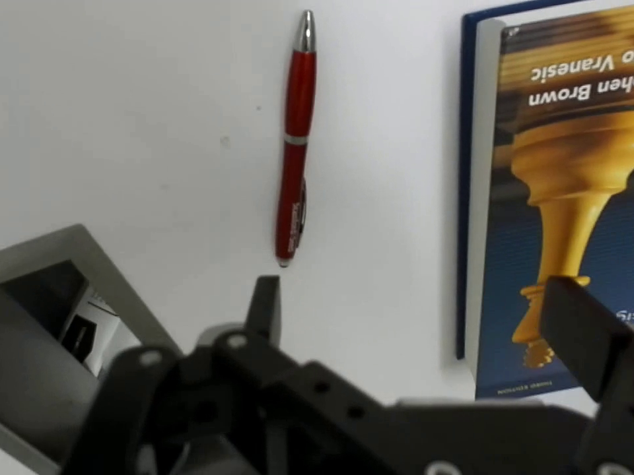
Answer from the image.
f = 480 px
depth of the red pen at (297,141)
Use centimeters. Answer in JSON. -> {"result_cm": 24.2}
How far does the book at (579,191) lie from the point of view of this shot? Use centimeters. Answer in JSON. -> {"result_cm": 23.4}
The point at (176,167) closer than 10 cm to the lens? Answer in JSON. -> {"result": false}
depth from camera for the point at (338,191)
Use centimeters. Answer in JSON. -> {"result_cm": 26.7}
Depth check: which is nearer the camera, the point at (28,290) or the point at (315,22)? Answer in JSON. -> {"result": "point at (315,22)"}
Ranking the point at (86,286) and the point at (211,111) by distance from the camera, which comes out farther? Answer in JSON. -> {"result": "point at (86,286)"}
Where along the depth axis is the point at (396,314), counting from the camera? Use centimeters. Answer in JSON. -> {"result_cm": 33.1}
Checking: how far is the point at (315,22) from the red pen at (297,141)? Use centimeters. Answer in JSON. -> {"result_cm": 5.6}
